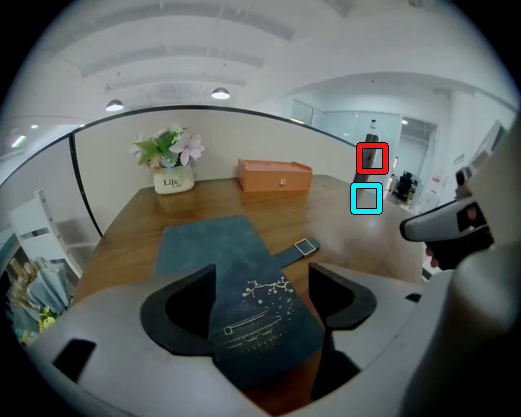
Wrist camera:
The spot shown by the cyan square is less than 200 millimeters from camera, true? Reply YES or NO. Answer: NO
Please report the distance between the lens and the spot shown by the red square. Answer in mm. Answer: 1239 millimeters
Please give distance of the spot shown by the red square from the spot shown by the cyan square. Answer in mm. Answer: 1417 millimeters
